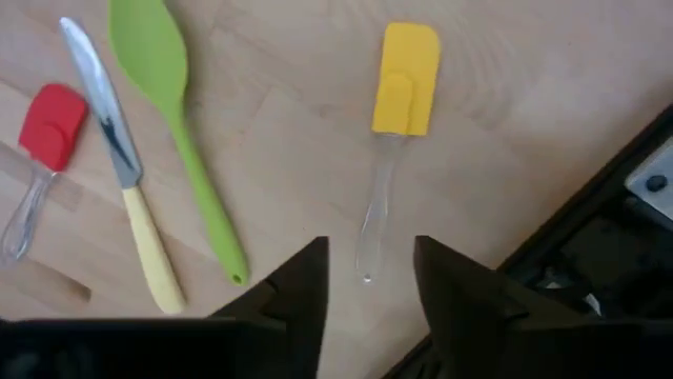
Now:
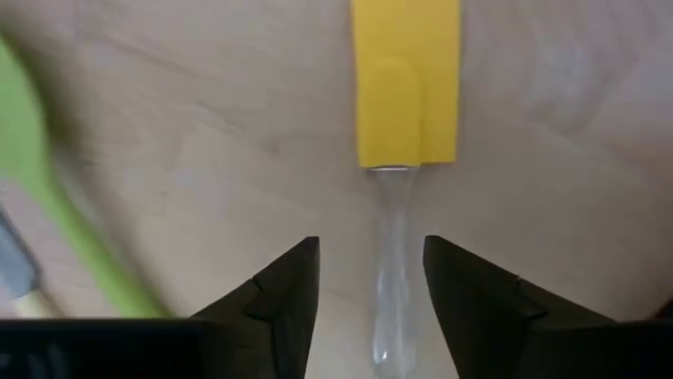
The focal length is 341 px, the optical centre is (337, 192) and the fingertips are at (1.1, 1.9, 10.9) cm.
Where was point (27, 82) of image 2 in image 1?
[182, 49]
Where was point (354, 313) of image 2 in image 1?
[352, 226]
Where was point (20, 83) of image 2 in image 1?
[181, 48]
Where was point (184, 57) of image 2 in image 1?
[279, 50]
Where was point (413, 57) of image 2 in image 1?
[411, 76]
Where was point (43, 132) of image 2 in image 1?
[182, 80]
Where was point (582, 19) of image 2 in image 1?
[501, 68]
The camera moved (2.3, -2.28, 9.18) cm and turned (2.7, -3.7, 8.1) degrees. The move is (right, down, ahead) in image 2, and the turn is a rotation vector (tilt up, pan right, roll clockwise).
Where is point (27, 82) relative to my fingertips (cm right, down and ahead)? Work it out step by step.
In image 1: (182, 49)
Lens distortion: small
With the camera's turn undone = (182, 49) rotated by (-2.7, 3.7, -8.1) degrees = (194, 92)
Shift in x = 194 − 27 = 167 px
Pixels from centre = 194 − 337 = -143 px
Depth = (focal length × move right − pixels from centre × move ahead) / shift = (341 × 2.3 − (-143) × 9.18) / 167 = (784.3 − (-1312.74)) / 167 = 2097.04 / 167 = 12.6 cm
Right of the camera ≈ -11.6 cm
Down from the camera ≈ -4.1 cm
From the fingertips = (right, down, depth) − fingertips = (-11.6, -4.1, 12.6) − (1.1, 1.9, 10.9) = (-12.7, -6.0, 1.7) cm
If I closed now, would that point be between the fingertips? no
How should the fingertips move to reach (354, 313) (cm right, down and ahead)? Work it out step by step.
In image 1: (352, 226)
Lens distortion: small
With the camera's turn undone = (352, 226) rotated by (-2.7, 3.7, -8.1) degrees = (380, 238)
Shift in y = 238 − 313 = -75 px
Pixels from centre = 238 − 192 = 46 px
Depth = (focal length × move down − pixels from centre × move ahead) / shift = (341 × (-2.28) − 46 × 9.18) / (-75) = (-777.48 − 422.28) / (-75) = -1199.76 / (-75) = 16.0 cm
Right of the camera = (x − centre x) × depth / focal length = (354 − 337) × 16.0 / 341 = 0.8 cm
Down from the camera = (y − centre y) × depth / focal length = (313 − 192) × 16.0 / 341 = 5.7 cm
From the fingertips = (right, down, depth) − fingertips = (0.8, 5.7, 16.0) − (1.1, 1.9, 10.9) = (-0.3, 3.8, 5.1) cm
If I closed now, would that point be between the fingertips? no
